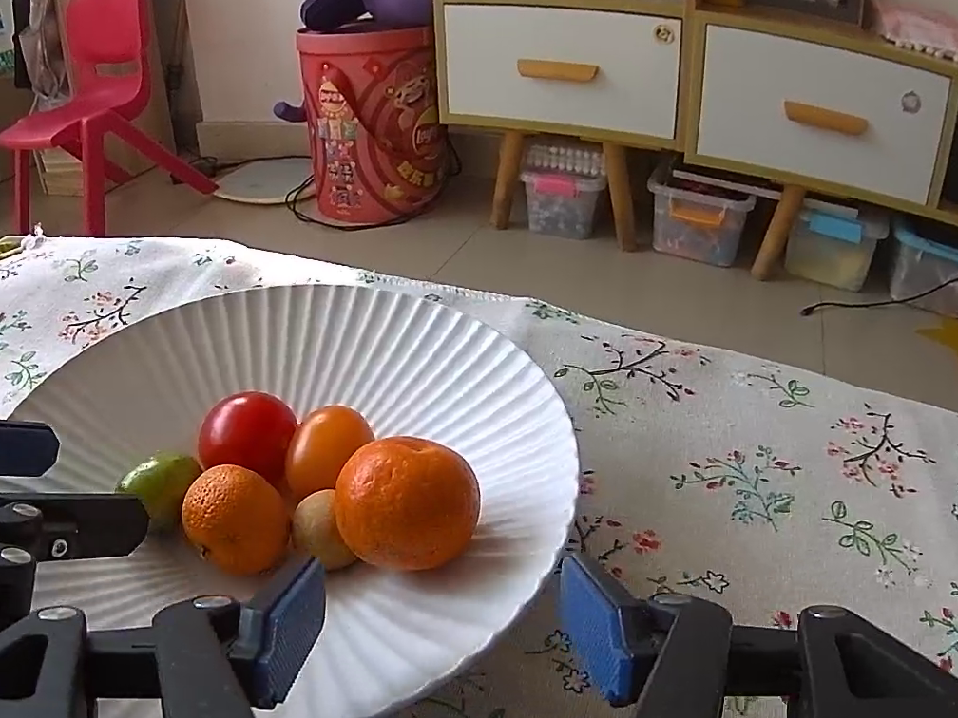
the big orange at <408, 498> aperture needed:
0.040 metres
Distance (the red bin at <371, 82>, the white ribbed plate at <424, 369>):
0.954 metres
depth of the green fruit:
0.223 metres
the white ribbed plate depth from viewpoint:
0.272 metres
